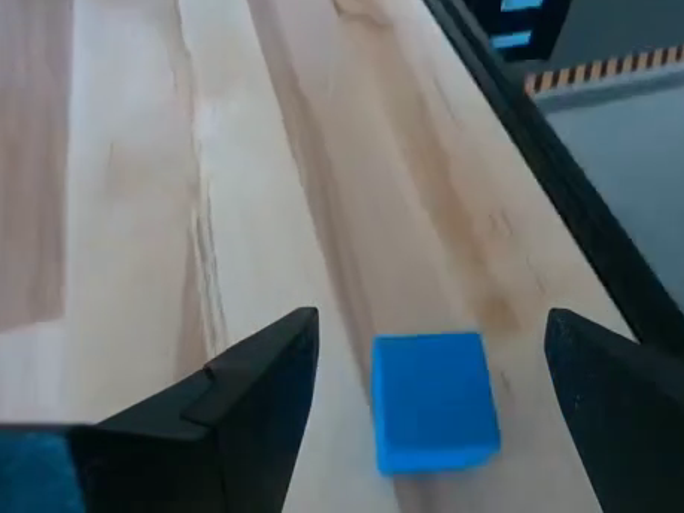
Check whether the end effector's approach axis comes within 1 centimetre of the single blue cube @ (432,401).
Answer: No.
